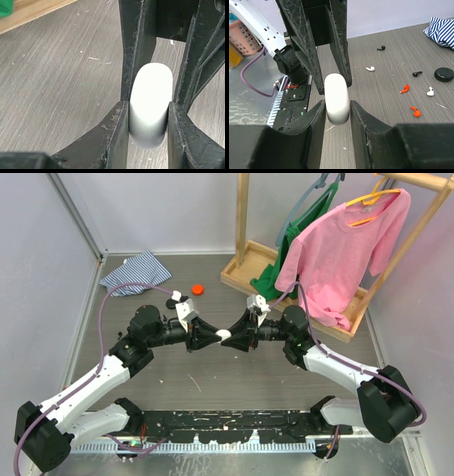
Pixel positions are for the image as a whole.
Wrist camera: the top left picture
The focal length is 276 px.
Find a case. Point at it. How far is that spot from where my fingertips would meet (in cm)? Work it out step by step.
Where the fingertips would meet: at (145, 108), depth ≈ 14.9 cm
Case: at (151, 100), depth ≈ 13.5 cm
Ahead = object depth − fingertip depth = 13.5 − 14.9 = -1.4 cm
Right of the fingertips ≈ 0.3 cm
Down from the fingertips ≈ -0.6 cm
Distance = √(ahead² + right² + down²) = √((-1.4)² + 0.3² + (-0.6)²) = 1.6 cm
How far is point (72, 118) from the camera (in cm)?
39.9
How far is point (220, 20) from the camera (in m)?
0.150
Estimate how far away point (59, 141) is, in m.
0.378
